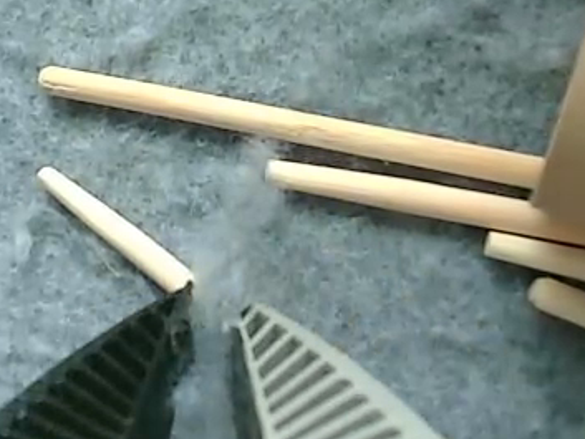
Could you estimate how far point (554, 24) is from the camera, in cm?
14.0 centimetres
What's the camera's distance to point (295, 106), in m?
0.142 metres
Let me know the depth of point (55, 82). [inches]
5.6 inches
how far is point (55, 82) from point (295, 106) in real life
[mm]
47 millimetres
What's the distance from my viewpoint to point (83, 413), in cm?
9.5 centimetres
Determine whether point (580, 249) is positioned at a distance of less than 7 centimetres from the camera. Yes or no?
no
